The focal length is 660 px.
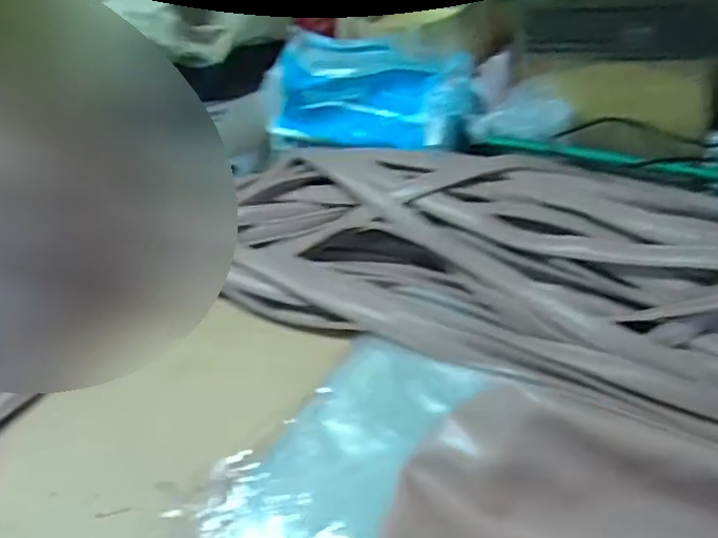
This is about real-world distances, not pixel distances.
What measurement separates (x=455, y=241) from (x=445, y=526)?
27.7 cm

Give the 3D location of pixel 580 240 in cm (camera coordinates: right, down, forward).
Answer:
(18.7, -2.4, 55.5)

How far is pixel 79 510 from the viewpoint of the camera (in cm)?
52.2

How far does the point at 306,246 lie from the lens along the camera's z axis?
2.118 ft

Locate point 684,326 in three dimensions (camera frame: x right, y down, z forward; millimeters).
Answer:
(250, 44, 504)

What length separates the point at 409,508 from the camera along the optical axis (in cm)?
38.3

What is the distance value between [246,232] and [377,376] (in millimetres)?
222

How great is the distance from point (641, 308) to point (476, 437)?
210mm

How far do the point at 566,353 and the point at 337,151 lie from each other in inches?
12.00

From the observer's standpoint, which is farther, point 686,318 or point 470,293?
point 470,293

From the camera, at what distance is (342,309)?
0.60 m

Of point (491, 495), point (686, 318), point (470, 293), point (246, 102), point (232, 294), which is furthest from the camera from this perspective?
point (246, 102)

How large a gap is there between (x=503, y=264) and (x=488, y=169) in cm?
9.8

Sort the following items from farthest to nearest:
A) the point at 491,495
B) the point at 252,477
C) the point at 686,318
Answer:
the point at 686,318
the point at 252,477
the point at 491,495

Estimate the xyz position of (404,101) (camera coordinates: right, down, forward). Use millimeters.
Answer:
(49, -182, 715)

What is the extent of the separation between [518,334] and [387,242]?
155mm

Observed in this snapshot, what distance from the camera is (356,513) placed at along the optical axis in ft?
1.46

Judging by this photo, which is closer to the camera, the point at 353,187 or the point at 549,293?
the point at 549,293

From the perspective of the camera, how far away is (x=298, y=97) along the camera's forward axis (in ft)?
2.38

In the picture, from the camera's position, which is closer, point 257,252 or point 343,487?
point 343,487

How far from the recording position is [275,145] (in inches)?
31.62

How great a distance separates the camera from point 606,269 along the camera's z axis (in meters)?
0.54

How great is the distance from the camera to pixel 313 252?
0.64m
